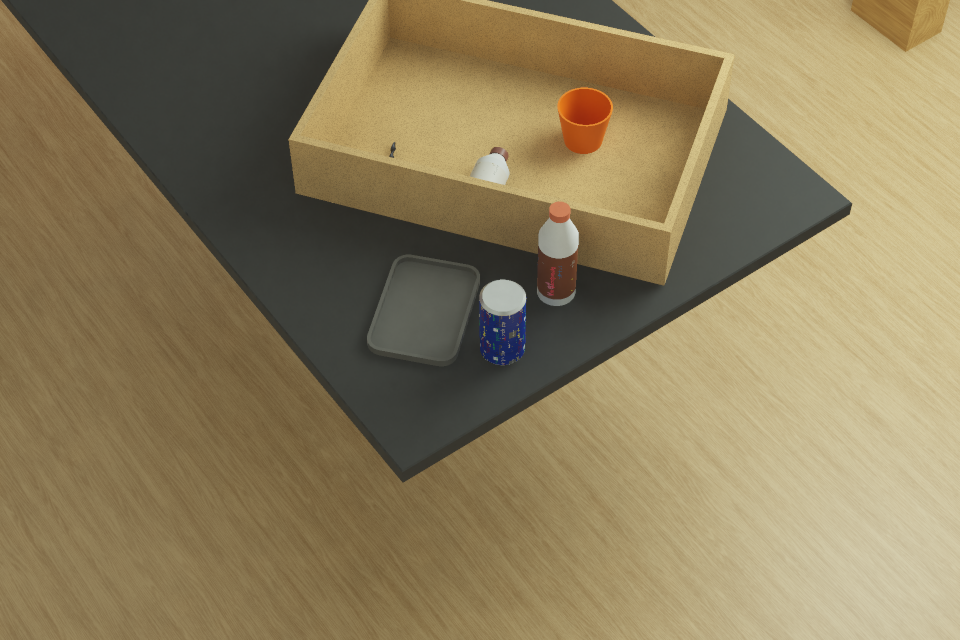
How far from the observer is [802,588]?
113.62 inches

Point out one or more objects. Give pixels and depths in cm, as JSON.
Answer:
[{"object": "tray", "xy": [424, 310], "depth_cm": 249.1}, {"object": "cup", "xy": [584, 118], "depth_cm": 271.5}]

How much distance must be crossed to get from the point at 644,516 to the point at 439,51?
0.89 meters

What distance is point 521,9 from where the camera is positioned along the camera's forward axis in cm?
273.6

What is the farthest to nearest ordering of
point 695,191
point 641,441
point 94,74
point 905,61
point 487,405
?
point 905,61 → point 641,441 → point 94,74 → point 695,191 → point 487,405

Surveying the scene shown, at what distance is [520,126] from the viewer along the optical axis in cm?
273.2

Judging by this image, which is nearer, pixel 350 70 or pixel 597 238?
pixel 597 238

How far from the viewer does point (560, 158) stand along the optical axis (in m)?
2.69

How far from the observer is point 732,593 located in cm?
288.1

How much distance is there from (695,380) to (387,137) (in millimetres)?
825

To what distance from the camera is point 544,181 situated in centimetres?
265.5

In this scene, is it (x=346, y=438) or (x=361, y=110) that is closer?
(x=361, y=110)

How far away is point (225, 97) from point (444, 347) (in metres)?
0.65

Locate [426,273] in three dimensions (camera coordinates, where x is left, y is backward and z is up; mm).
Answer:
(81, -2536, 70)

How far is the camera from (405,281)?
2526 mm

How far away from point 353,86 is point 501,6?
0.903 feet

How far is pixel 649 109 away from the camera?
275.5 cm

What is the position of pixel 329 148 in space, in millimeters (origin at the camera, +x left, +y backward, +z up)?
(228, -2540, 260)
